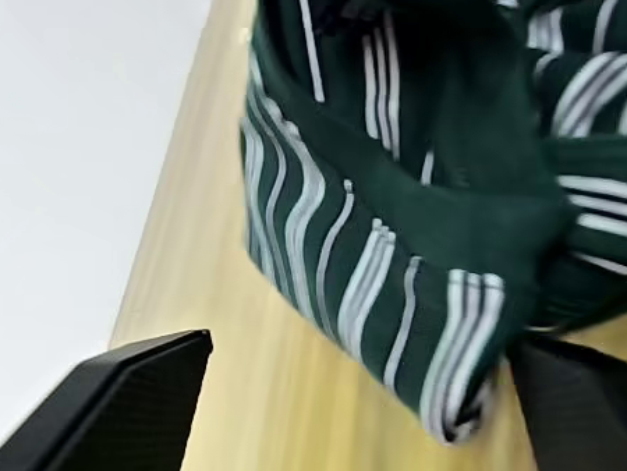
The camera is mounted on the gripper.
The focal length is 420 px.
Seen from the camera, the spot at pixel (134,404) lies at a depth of 65 millimetres.
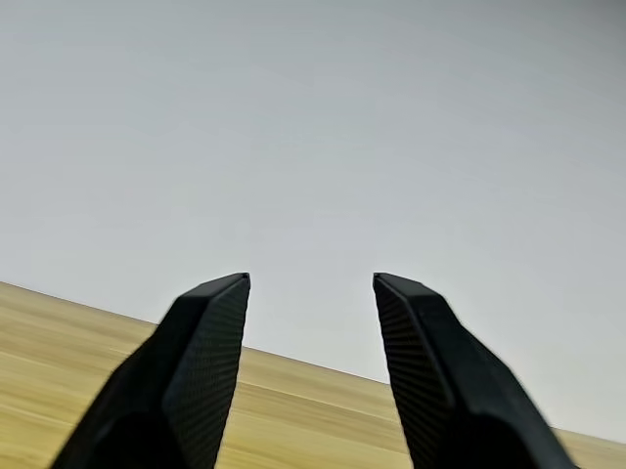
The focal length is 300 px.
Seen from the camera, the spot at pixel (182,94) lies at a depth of 599 millimetres.
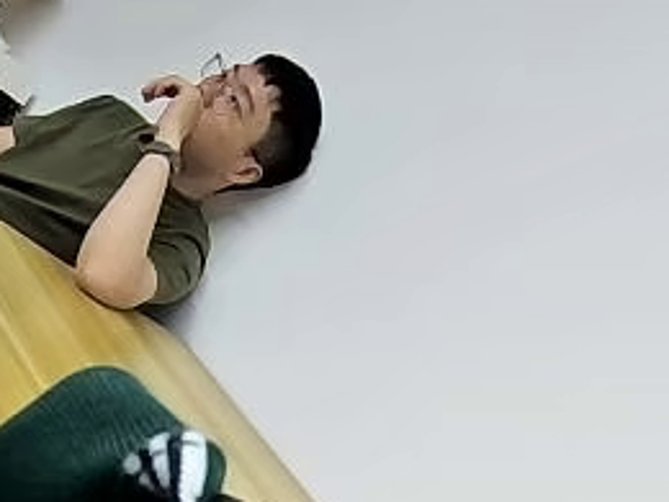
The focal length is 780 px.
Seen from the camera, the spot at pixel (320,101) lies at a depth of 1226 millimetres.
